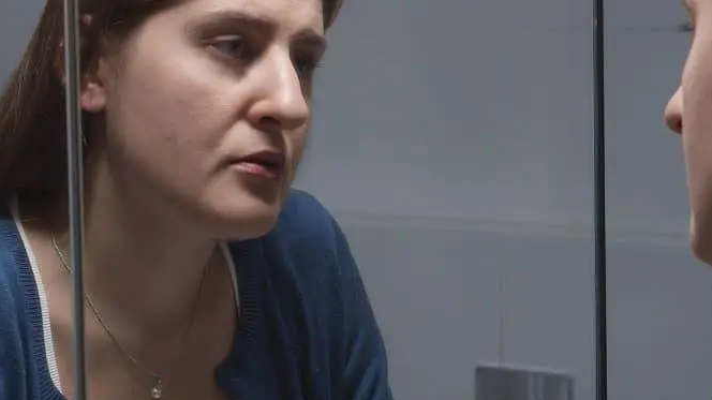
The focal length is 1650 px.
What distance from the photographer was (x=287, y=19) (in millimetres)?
1384

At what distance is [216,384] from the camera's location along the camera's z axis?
137 cm

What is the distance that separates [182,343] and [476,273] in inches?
13.0

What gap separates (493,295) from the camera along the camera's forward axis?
1576mm

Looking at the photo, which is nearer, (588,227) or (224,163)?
(224,163)

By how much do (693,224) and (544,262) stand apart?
0.47 m

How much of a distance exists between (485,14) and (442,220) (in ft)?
0.67

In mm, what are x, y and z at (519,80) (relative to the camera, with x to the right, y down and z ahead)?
(158, -115, 1608)

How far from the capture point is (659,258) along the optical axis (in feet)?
5.73

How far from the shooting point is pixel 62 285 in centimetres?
127

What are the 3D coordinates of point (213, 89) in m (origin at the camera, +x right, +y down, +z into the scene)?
(-0.11, -0.09, 1.32)

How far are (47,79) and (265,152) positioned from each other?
219 millimetres

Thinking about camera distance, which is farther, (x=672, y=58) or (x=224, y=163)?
(x=672, y=58)

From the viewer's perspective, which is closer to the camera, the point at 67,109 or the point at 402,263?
the point at 67,109

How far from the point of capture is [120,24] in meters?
1.28

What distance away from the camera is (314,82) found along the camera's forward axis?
4.64 feet

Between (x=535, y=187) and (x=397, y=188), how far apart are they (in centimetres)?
20

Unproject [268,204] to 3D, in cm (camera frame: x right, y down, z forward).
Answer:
(-7, 0, 140)

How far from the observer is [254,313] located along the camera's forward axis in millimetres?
1405

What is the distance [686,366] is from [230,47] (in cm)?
71

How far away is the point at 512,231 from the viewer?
5.23ft
